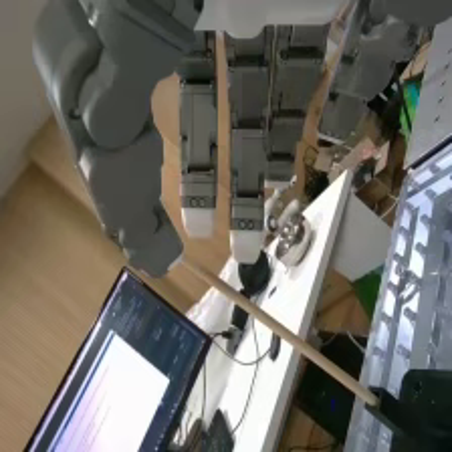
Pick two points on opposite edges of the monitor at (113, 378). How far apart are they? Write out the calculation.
Real size: about 32.6 cm
Opposite edges: (76, 359), (180, 415)
Size in the image = sqrt((180 - 76)^2 + (415 - 359)^2) = 118 px
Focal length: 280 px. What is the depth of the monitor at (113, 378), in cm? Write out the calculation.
Distance from the camera = focal length * real size / size in the image = 280 * 32.6 / 118 = 77.4 cm
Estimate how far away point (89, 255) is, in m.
2.472
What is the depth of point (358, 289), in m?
1.139
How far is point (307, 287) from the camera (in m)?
0.588
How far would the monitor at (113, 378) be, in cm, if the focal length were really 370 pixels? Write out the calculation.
Distance from the camera = focal length * real size / size in the image = 370 * 32.6 / 118 = 102.2 cm
